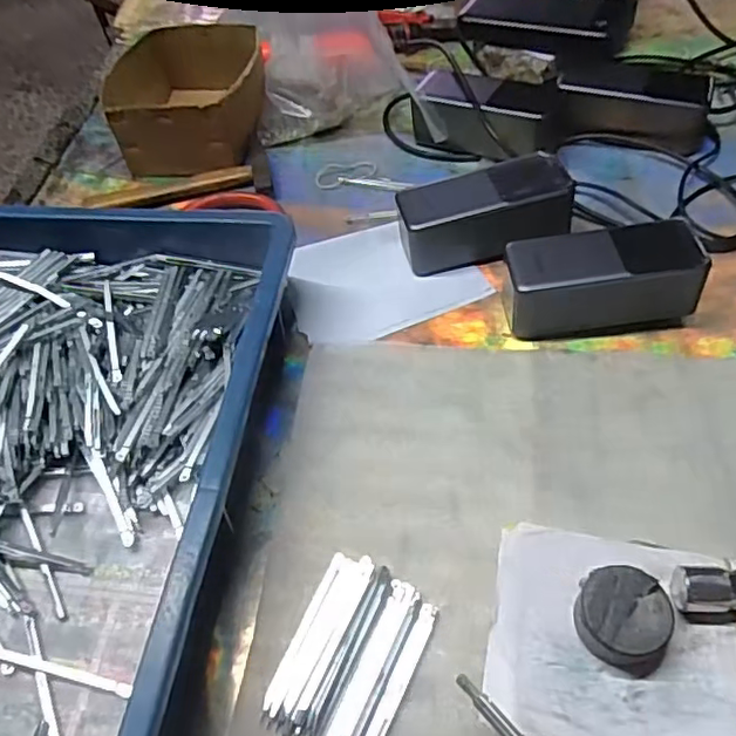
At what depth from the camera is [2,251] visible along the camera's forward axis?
0.494m

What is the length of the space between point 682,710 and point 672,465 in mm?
162

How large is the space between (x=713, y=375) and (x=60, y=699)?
0.440m

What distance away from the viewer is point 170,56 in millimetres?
645

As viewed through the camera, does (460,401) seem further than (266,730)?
Yes

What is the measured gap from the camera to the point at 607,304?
452 mm

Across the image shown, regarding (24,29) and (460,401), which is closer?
(460,401)

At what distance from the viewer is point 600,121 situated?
0.568 meters

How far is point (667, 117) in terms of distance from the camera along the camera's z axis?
1.821ft

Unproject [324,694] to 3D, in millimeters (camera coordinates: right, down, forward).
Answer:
(-23, 170, 344)

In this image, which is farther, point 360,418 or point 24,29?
point 24,29

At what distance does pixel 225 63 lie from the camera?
0.655 metres

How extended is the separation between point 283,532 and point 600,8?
0.547 meters

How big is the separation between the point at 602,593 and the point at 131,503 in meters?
0.272

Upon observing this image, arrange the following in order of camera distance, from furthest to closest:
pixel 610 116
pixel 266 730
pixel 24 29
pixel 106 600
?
pixel 24 29, pixel 610 116, pixel 106 600, pixel 266 730

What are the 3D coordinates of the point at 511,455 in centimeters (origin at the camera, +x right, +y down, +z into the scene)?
(9.1, 5.6, 42.2)

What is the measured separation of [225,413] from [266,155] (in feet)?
1.049

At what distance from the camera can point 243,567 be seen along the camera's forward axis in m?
0.392

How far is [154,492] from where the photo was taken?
0.410 meters

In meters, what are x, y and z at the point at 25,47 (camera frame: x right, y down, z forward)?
(-0.852, -0.797, 1.645)

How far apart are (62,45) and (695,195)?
166.0 centimetres

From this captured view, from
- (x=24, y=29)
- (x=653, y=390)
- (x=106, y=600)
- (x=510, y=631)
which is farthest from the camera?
(x=24, y=29)

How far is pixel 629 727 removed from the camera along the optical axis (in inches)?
10.93
